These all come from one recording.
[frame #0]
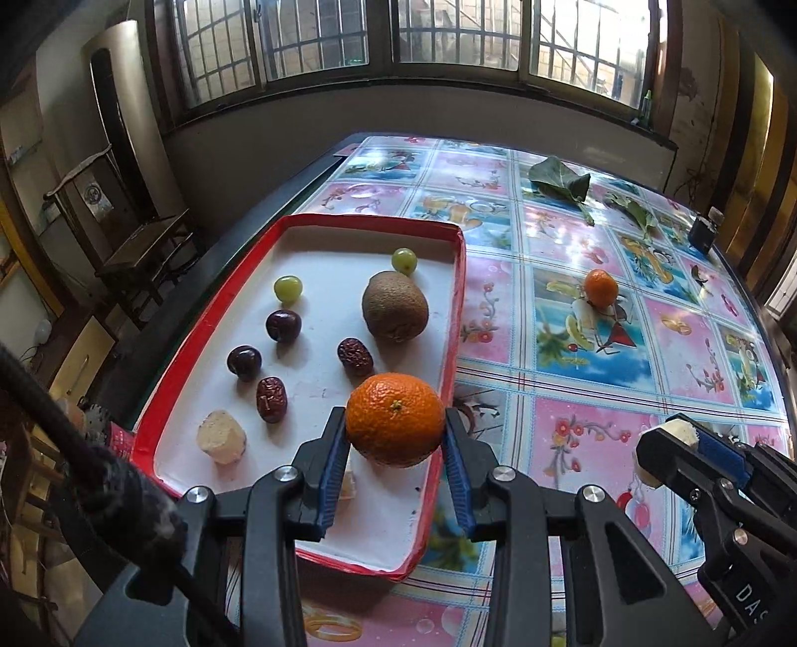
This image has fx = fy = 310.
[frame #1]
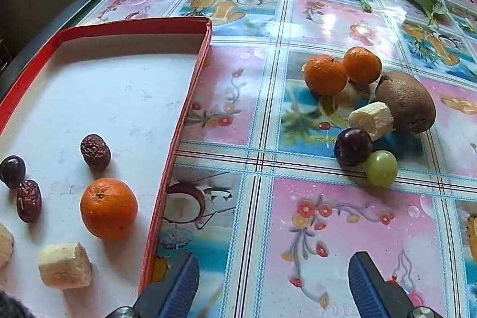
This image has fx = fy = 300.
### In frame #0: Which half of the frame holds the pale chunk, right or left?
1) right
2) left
2

